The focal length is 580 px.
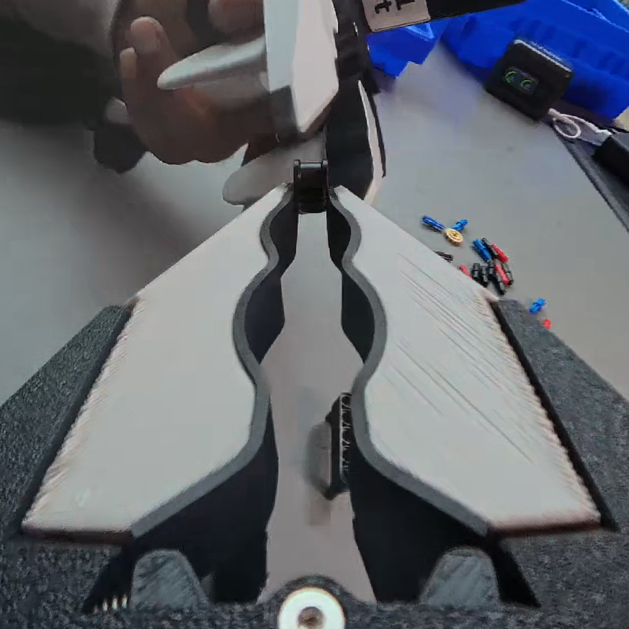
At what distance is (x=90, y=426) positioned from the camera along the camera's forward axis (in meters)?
0.08

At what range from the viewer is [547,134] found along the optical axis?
0.60 meters

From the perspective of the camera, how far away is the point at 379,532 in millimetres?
80

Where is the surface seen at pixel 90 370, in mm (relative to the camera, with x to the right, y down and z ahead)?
(-32, 7, 85)

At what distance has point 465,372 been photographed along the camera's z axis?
0.277ft

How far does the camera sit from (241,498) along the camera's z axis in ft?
0.24

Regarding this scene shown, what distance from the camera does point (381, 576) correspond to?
0.21 meters

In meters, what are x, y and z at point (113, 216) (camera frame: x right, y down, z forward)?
(-0.094, -0.047, 0.270)

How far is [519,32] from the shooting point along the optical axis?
0.61 m

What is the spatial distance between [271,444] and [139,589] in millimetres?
32

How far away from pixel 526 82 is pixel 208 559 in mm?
625

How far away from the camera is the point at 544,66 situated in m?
0.57

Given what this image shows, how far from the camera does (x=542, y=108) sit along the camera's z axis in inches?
23.45

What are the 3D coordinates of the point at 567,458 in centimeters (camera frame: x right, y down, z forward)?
(3.1, 1.7, 7.3)
